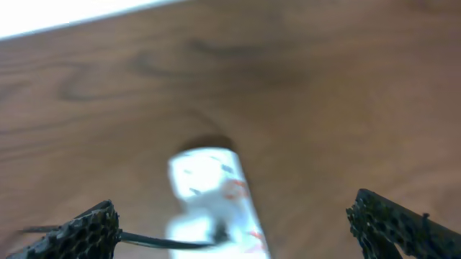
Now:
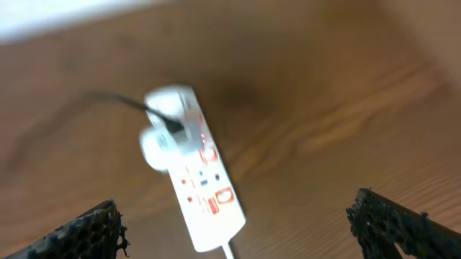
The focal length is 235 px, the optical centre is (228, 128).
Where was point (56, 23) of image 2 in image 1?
[60, 33]
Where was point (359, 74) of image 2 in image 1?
[442, 144]
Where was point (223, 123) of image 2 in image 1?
[271, 196]
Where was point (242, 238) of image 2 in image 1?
out of view
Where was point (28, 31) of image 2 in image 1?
[23, 41]
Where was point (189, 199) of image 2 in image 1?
out of view
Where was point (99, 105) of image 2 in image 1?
[116, 157]
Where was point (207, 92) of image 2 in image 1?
[253, 152]
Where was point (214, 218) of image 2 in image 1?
out of view
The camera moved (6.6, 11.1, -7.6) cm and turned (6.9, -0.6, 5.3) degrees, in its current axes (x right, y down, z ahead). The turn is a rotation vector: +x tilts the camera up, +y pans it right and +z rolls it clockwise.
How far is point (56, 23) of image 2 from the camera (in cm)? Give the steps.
In image 1: (60, 33)
Lens distortion: small
Corrected for the turn = (60, 33) rotated by (-6.9, 0.6, -5.3) degrees = (63, 80)
Parallax in y = 80 - 23 = 57 px
Pixels from centre = 80 - 128 = -48 px
Depth = (focal length * move down - pixels from centre * move ahead) / parallax = (235 * 11.1 - (-48) * (-7.6)) / 57 = (2608.5 - 364.8) / 57 = 2243.7 / 57 = 39.4 cm
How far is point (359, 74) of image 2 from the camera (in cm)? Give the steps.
In image 1: (442, 144)
Lens distortion: small
Corrected for the turn = (442, 144) rotated by (-6.9, 0.6, -5.3) degrees = (451, 153)
Parallax in x = 451 - 359 = 92 px
Pixels from centre = 451 - 228 = 223 px
Depth = (focal length * move right - pixels from centre * move ahead) / parallax = (235 * 6.6 - 223 * (-7.6)) / 92 = (1551 - (-1694.8)) / 92 = 3245.8 / 92 = 35.3 cm
